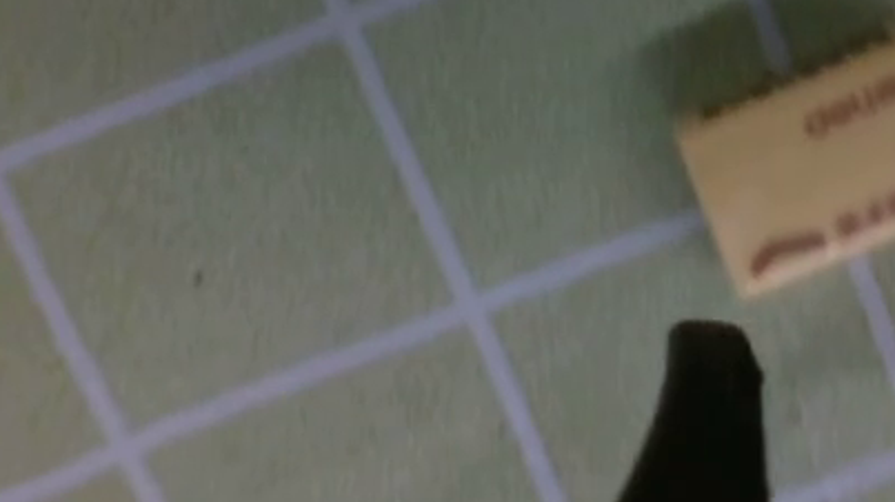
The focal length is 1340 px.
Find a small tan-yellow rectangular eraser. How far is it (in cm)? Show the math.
Pixel: (827, 169)
Endpoints: (802, 78), (871, 247)
Size in the image = sqrt((871 - 802)^2 + (247 - 78)^2) = 183 px
Actual size ≈ 2.3 cm
Depth = focal length * actual size / size in the image = 1340 * 2.3 / 183 = 16.8 cm
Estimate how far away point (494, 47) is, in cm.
17.2
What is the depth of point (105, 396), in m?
0.178
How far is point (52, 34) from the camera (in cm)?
16.8
